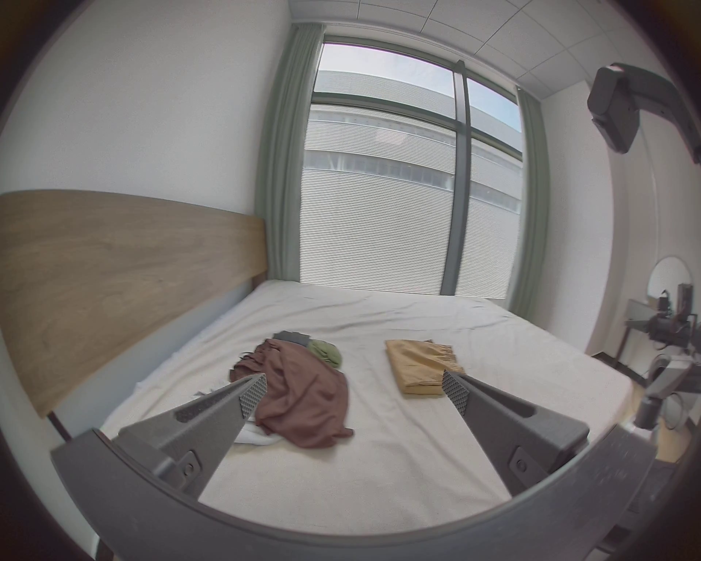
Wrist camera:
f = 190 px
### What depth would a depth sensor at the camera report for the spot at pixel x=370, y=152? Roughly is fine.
Roughly 1416 millimetres

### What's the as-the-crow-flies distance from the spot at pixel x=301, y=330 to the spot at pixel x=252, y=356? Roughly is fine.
Roughly 279 millimetres

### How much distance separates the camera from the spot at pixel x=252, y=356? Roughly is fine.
Roughly 471 millimetres

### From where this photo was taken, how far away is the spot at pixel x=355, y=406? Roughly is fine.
Roughly 424 millimetres

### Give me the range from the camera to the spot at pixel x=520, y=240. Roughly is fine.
Roughly 1481 millimetres

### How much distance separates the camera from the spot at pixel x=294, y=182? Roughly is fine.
Roughly 1250 millimetres

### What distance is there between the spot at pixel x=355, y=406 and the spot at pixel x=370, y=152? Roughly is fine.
Roughly 1730 millimetres

